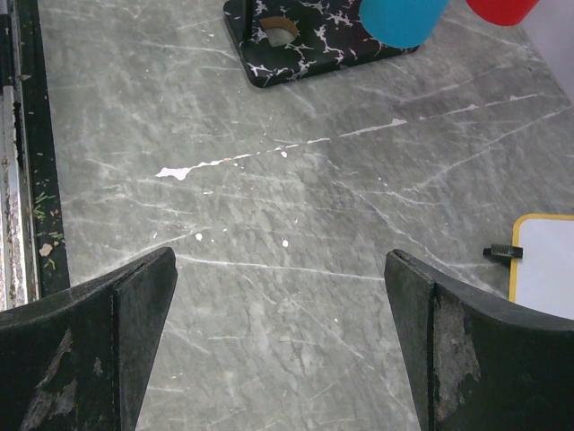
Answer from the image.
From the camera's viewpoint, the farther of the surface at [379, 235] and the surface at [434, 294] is the surface at [379, 235].
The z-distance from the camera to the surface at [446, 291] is 9.6cm.
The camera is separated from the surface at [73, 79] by 43.0cm.
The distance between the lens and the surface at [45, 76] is 42.9cm.
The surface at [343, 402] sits 34.5cm from the camera.
